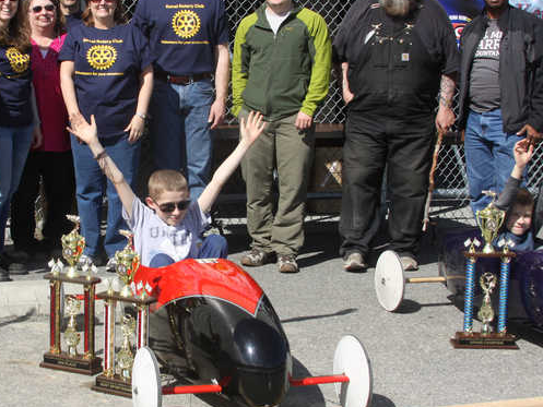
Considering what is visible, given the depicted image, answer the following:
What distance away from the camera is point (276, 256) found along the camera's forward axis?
26.9ft

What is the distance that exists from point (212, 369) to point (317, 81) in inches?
142

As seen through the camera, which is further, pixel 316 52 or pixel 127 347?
pixel 316 52

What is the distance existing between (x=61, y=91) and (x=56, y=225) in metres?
1.17

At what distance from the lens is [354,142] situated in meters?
7.89

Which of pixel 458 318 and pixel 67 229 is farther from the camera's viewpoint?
pixel 67 229

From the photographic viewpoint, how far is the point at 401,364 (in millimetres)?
5625

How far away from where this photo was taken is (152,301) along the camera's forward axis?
475 cm

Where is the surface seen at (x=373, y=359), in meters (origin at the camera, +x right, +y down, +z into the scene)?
(0.55, 0.85, 5.71)

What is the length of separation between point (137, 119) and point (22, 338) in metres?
1.93

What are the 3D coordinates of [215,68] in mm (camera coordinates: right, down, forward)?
(-414, -1006, 7691)

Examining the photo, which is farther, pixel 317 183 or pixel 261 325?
pixel 317 183

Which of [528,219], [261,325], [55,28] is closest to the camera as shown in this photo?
[261,325]

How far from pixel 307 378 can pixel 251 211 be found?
3.14m

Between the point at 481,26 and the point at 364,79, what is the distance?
1015 millimetres

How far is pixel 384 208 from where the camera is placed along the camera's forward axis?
908cm

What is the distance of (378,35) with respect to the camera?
305 inches

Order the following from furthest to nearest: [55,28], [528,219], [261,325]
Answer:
[55,28] → [528,219] → [261,325]

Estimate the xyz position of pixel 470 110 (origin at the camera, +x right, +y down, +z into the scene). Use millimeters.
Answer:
(1514, -713, 8143)

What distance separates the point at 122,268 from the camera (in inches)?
190

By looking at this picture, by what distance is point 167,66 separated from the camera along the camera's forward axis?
7.51 meters

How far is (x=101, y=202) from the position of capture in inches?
287

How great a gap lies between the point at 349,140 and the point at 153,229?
9.33 ft
